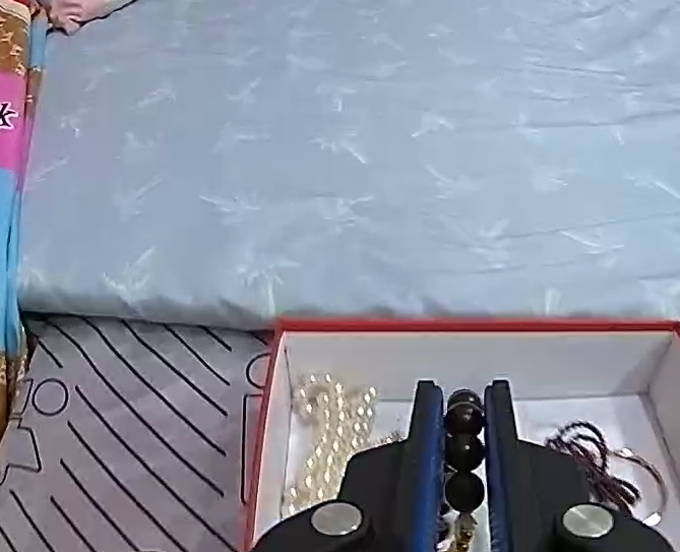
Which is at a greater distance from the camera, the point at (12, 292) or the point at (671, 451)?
point at (12, 292)
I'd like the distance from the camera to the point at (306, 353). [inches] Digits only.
13.5
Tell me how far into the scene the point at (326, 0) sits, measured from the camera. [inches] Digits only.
31.5
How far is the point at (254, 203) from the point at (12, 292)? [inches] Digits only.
7.4
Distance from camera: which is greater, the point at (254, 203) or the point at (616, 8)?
point at (616, 8)
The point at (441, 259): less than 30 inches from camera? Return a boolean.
true
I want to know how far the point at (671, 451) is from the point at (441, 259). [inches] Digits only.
7.6
